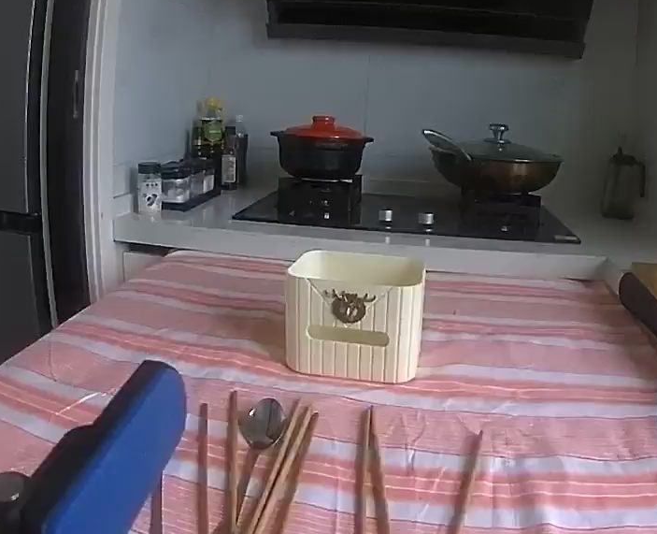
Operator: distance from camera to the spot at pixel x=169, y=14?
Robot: 131.9 cm
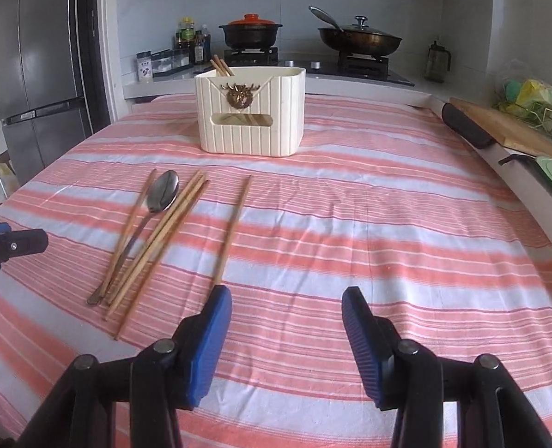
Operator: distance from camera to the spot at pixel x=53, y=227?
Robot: 28.8 cm
